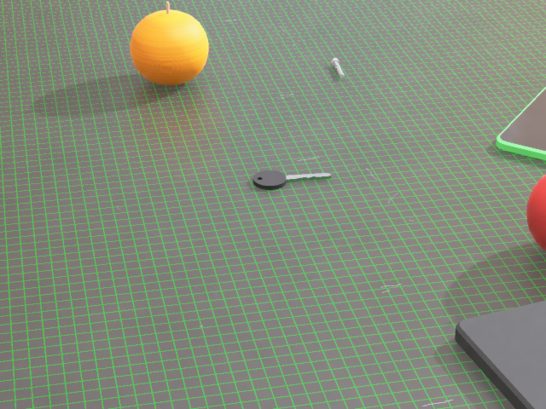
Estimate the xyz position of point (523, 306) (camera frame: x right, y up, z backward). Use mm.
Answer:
(151, -61, -738)

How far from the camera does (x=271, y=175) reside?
2.959 ft

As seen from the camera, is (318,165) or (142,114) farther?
(142,114)

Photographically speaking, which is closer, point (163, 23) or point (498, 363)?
point (498, 363)

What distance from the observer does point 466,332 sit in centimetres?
71.4

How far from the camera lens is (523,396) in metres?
0.663

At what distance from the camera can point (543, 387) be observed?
2.197 feet

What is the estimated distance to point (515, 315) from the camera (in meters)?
0.730

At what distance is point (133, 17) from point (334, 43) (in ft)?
0.666

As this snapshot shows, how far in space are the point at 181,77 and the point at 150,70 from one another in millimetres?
26

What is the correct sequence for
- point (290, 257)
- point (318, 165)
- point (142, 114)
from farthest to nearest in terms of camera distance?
1. point (142, 114)
2. point (318, 165)
3. point (290, 257)

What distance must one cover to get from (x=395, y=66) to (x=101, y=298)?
0.431 meters

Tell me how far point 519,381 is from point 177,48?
0.459 metres

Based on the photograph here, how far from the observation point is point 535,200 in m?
0.790

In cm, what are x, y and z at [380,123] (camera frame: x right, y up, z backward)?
(8.7, 6.5, -98.7)

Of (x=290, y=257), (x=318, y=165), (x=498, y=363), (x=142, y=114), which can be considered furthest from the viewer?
(x=142, y=114)

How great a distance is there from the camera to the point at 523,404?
2.166 feet

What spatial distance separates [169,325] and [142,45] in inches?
13.70

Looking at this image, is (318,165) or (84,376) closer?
(84,376)

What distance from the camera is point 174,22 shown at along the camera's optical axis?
1.018 metres

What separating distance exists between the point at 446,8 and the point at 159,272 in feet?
1.798

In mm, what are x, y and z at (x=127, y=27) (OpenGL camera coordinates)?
(-138, 169, -1169)

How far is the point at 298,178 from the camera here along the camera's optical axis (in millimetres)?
899
